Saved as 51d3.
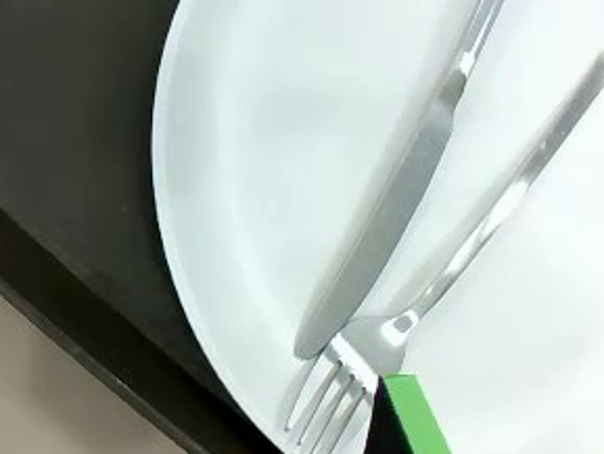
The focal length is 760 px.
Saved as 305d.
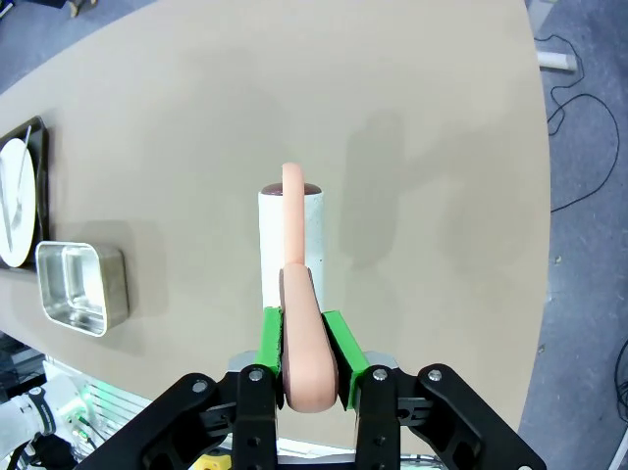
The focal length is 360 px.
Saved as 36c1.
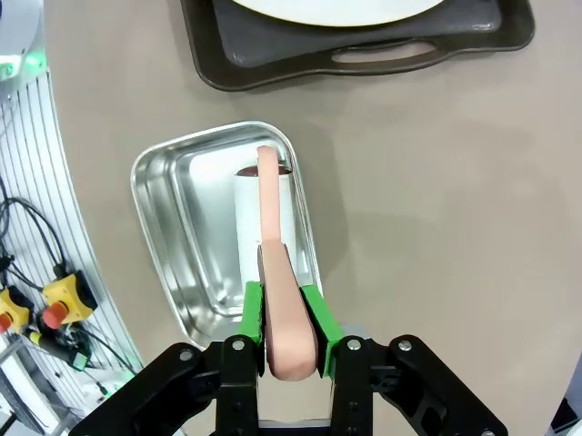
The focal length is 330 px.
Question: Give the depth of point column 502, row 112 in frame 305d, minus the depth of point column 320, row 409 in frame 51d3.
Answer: 0.044 meters

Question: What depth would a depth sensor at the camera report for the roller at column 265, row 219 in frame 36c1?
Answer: About 0.186 meters

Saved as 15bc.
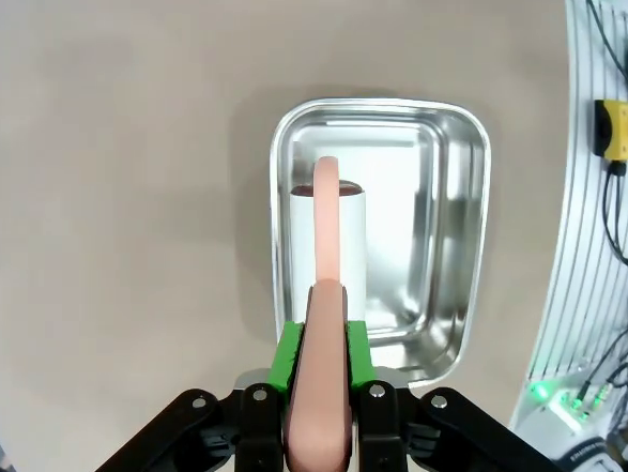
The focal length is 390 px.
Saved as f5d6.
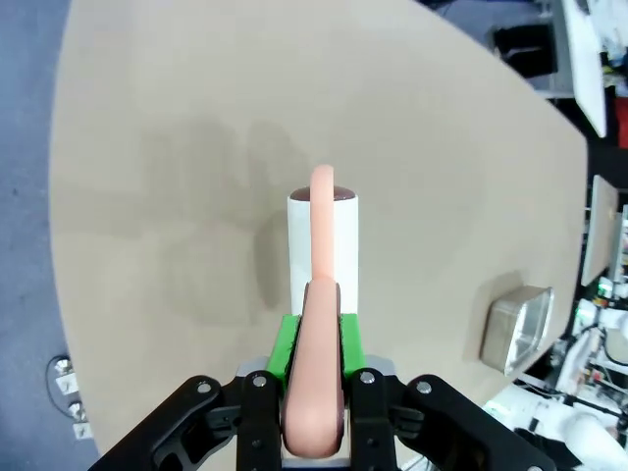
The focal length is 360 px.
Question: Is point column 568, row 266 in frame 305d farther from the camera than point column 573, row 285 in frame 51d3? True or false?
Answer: True

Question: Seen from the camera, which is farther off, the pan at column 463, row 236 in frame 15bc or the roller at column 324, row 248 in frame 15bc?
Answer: The pan

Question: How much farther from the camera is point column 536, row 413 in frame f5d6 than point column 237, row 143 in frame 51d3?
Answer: 0.544 meters

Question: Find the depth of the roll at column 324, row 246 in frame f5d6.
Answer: About 0.178 meters

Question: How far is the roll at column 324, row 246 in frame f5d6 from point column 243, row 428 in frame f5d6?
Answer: About 0.108 meters

